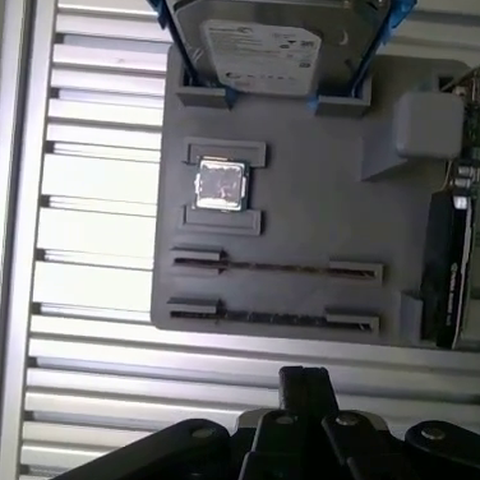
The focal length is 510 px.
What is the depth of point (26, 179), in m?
0.364
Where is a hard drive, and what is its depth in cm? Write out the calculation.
Location: (275, 24)
Edge pixels: (155, 9), (392, 30)
Size in the image = sqrt((392 - 155)^2 + (30 - 9)^2) = 238 px
Real size ≈ 11.0 cm
Distance from the camera = focal length * real size / size in the image = 510 * 11.0 / 238 = 23.6 cm
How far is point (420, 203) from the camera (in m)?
0.359
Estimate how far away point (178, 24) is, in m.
0.251
